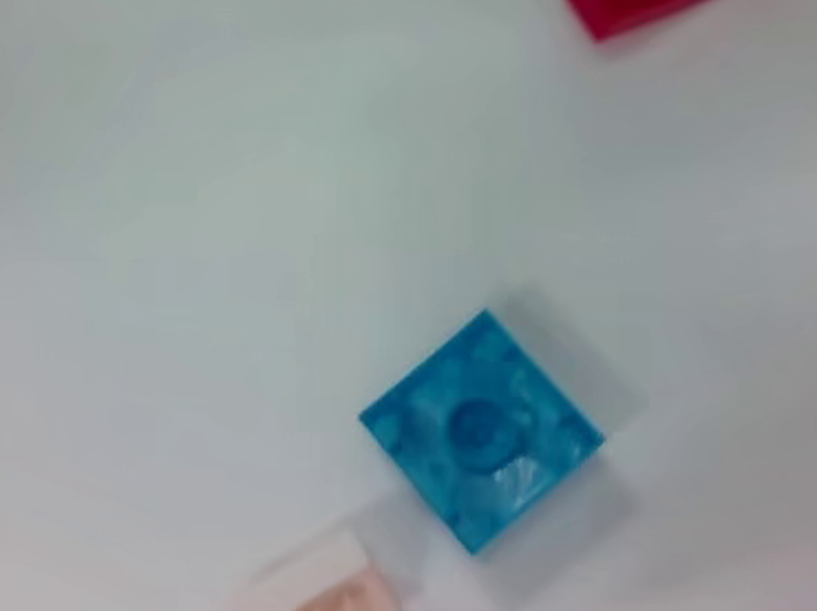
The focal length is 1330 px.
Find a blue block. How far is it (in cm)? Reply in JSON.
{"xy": [475, 426], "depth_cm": 23.1}
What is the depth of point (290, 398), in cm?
24.6
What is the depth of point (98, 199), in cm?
26.5
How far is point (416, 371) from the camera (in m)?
0.234
